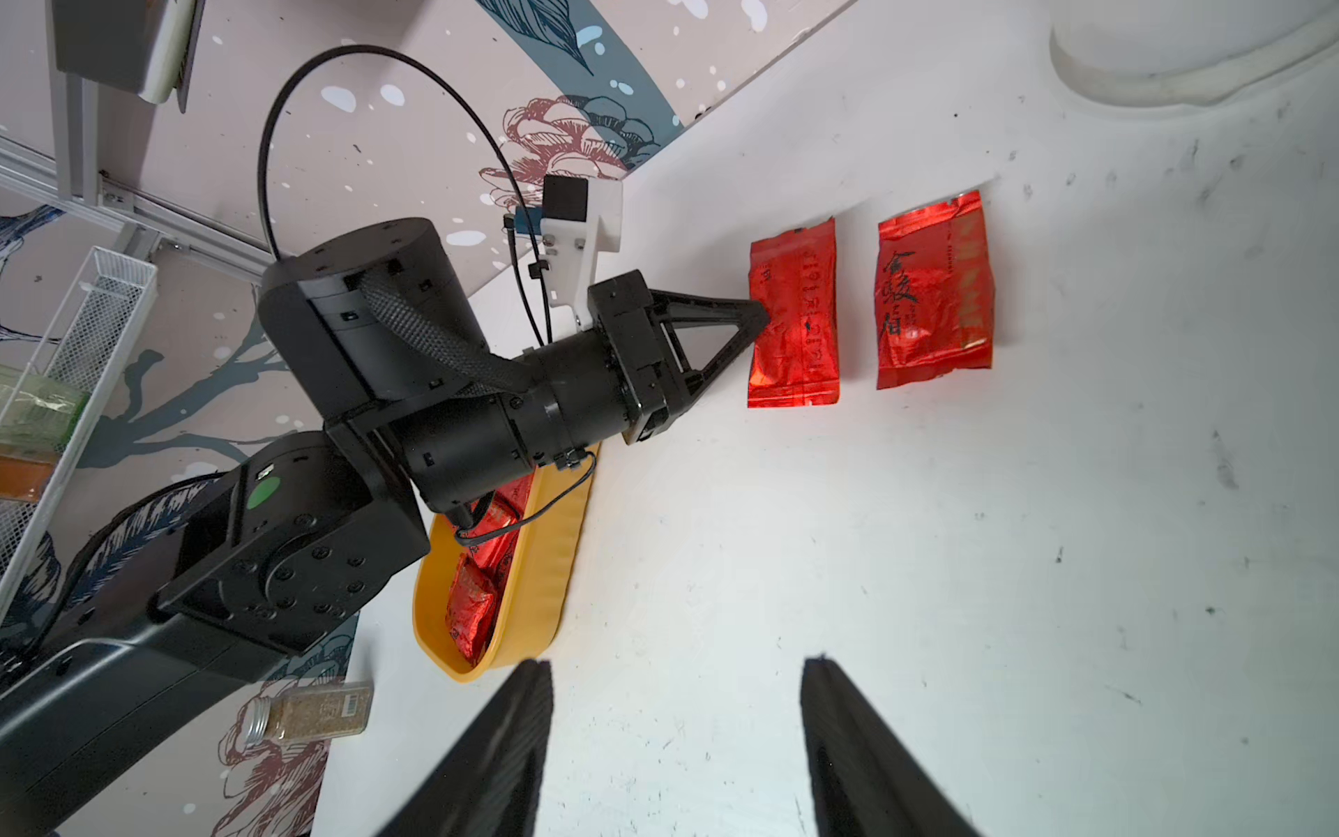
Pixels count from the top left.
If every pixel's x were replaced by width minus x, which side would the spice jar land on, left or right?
Right
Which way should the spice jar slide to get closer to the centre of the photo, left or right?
Right
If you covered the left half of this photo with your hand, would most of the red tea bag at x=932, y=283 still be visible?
Yes
